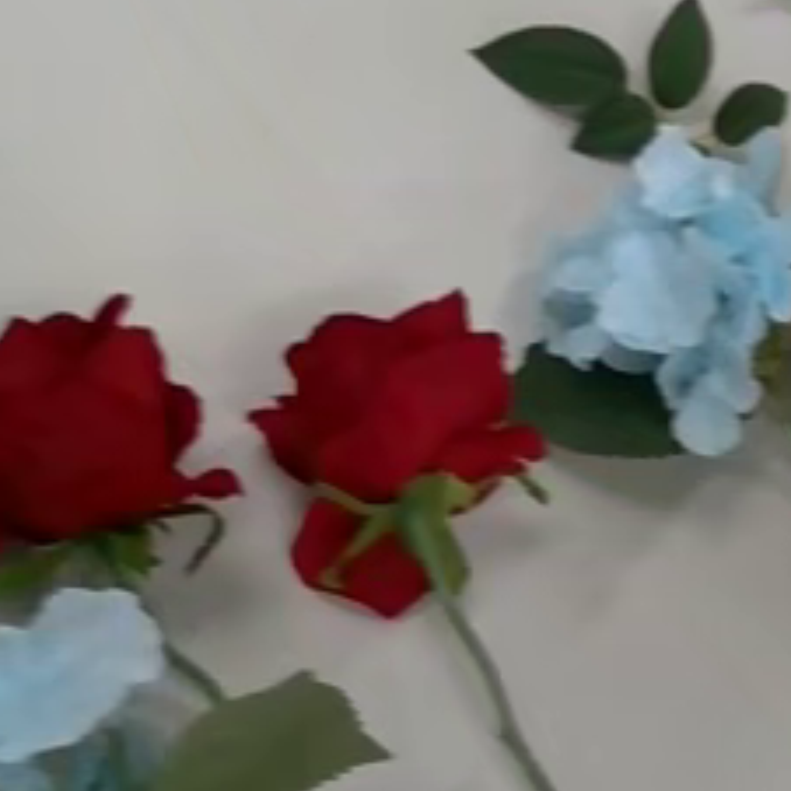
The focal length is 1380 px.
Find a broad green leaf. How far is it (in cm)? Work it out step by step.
Pixel: (561, 68)
Opposite edges: (501, 36), (613, 92)
Span in the image = √((613 - 501)² + (92 - 36)²) = 125 px
Actual span ≈ 5.8 cm
Depth = focal length × actual span / span in the image = 1380 × 5.8 / 125 = 64.0 cm
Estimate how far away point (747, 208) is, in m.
0.520
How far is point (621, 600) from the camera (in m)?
0.503
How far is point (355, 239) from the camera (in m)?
0.539
